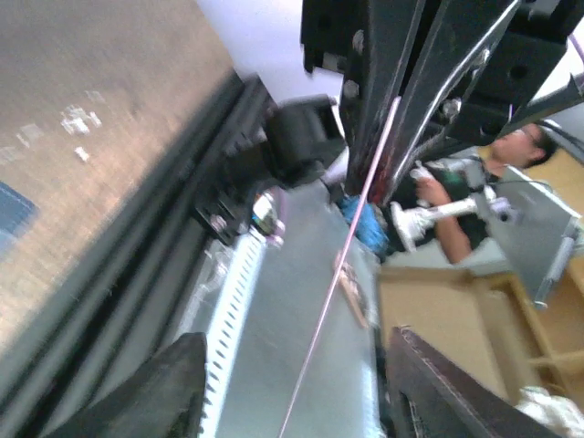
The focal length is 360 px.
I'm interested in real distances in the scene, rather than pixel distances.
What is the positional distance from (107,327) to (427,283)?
3.583m

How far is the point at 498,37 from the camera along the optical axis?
111 mm

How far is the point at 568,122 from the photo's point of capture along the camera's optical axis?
0.681 meters

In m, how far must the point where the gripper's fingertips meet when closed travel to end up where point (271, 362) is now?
0.331

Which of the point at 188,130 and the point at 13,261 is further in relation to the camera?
the point at 188,130

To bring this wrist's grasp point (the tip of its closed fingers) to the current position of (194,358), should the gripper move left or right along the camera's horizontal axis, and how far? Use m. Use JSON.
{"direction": "left", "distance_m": 0.026}

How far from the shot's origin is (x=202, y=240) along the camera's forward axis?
0.371 metres

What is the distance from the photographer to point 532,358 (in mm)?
2958

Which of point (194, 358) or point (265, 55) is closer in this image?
point (194, 358)

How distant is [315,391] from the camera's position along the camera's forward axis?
463 mm

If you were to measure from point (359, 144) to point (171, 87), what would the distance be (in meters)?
0.386

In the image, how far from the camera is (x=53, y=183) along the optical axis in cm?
25.2

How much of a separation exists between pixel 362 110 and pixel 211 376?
0.941 ft

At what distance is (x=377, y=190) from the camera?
0.101 metres

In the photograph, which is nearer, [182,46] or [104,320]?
[104,320]

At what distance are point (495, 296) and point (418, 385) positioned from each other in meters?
3.873

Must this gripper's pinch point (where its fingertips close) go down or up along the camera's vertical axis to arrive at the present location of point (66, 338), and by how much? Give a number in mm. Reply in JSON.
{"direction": "down", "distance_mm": 39}

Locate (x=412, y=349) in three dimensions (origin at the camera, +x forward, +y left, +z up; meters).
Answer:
(0.078, -0.026, -0.028)

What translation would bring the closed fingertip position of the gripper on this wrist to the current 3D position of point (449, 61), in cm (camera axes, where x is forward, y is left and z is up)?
(0.7, -4.4, 8.1)

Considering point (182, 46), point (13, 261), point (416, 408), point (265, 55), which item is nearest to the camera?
point (416, 408)

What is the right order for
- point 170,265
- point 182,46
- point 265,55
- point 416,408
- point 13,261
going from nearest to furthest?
point 416,408
point 13,261
point 170,265
point 182,46
point 265,55

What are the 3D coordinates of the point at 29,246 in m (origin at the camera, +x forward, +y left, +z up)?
(0.223, 0.168, -0.016)

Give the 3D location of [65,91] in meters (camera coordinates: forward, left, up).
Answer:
(0.286, 0.187, 0.106)

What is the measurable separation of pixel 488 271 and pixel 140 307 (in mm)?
3764

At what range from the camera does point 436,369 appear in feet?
0.226

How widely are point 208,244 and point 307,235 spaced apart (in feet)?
0.863

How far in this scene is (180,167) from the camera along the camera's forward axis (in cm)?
38.5
